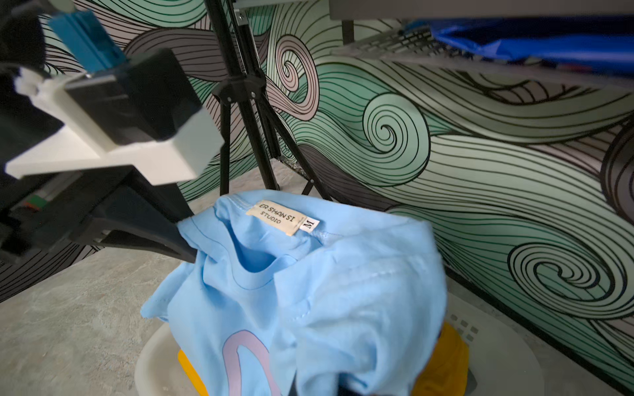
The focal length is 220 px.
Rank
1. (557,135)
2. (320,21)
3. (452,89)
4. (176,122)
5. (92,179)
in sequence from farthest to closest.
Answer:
(320,21) → (452,89) → (557,135) → (92,179) → (176,122)

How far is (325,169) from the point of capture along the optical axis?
0.603 metres

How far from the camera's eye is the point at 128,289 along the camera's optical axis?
1.370 feet

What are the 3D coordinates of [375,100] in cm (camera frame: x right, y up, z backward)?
(9.9, 15.8, -38.8)

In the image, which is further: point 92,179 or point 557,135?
point 557,135

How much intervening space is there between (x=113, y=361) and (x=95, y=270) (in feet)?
0.694

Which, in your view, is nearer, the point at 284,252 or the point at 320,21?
the point at 284,252

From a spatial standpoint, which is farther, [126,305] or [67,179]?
[126,305]

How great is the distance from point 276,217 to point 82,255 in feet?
2.033

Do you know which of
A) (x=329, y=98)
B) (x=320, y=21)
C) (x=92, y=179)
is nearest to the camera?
(x=92, y=179)

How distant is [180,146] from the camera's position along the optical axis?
3.78 inches

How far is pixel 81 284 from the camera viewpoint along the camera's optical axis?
441 mm

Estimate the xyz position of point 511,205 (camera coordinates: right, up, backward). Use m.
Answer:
(0.268, -0.011, -0.309)

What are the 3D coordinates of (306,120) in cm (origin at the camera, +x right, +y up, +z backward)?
(-3.1, 18.2, -56.8)

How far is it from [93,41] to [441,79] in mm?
343

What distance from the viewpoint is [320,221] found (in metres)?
0.157

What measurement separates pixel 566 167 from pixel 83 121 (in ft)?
1.319

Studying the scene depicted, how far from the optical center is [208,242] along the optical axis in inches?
7.01

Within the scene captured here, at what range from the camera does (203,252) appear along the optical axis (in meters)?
0.181

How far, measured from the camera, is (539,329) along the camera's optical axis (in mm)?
356

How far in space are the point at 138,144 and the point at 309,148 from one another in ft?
1.750

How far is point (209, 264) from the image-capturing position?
176 mm

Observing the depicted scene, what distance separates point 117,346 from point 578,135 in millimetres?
665
